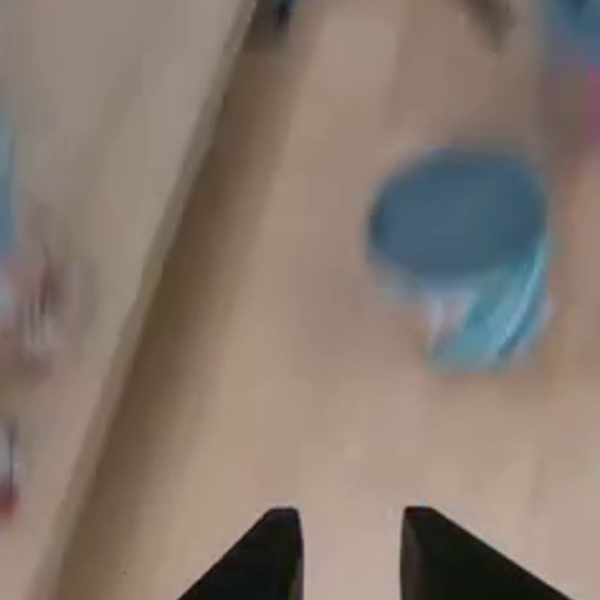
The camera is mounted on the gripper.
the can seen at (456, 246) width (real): 6 cm
